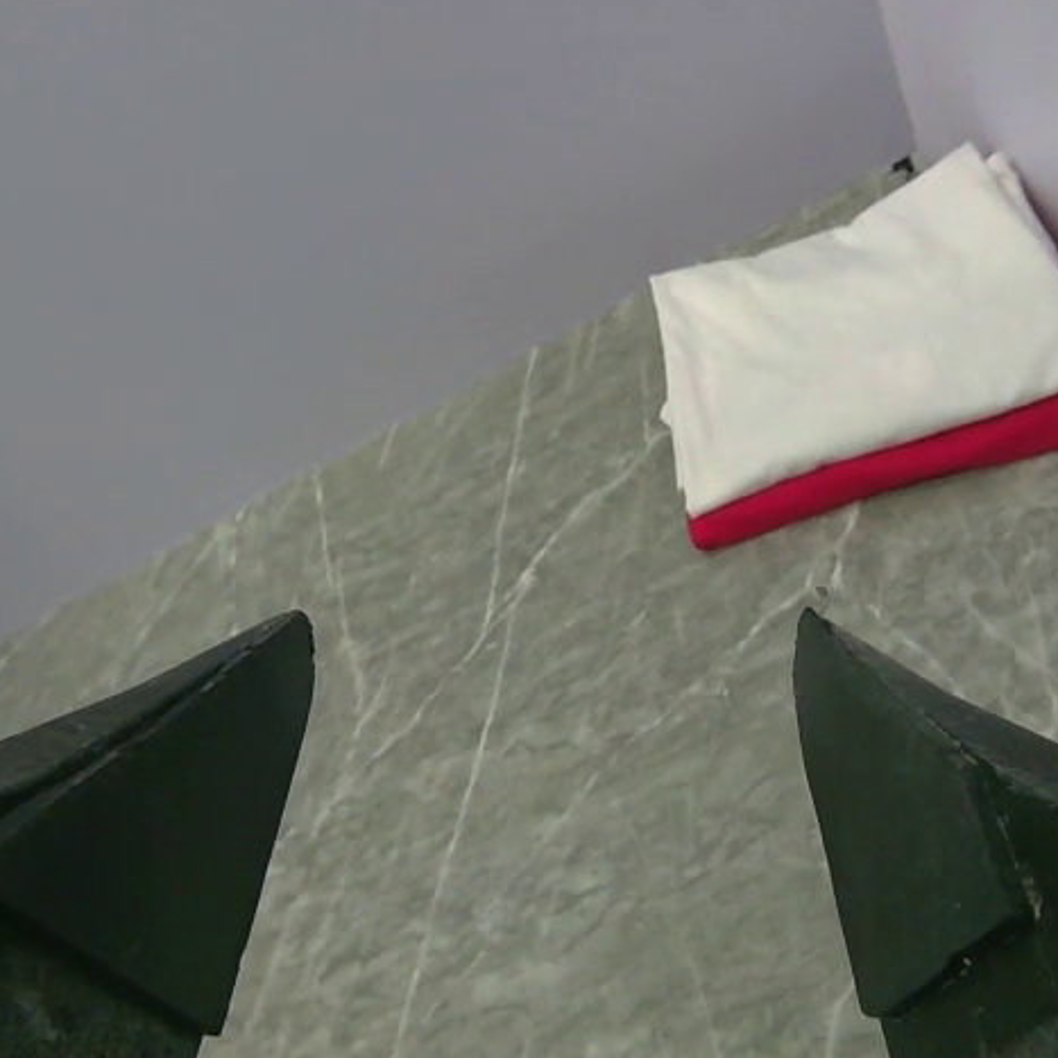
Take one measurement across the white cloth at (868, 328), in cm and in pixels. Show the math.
Real size: about 24.6 cm
Edge pixels: (664, 414), (1055, 251)
Size in the image = sqrt((1055 - 664)^2 + (414 - 251)^2) = 424 px
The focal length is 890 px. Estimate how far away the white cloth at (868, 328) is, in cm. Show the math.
Distance = focal length * real size / size in the image = 890 * 24.6 / 424 = 51.6 cm
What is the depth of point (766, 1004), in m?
0.377
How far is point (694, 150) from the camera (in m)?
0.710
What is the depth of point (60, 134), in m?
0.631
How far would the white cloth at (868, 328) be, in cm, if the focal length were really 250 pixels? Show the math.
Distance = focal length * real size / size in the image = 250 * 24.6 / 424 = 14.5 cm
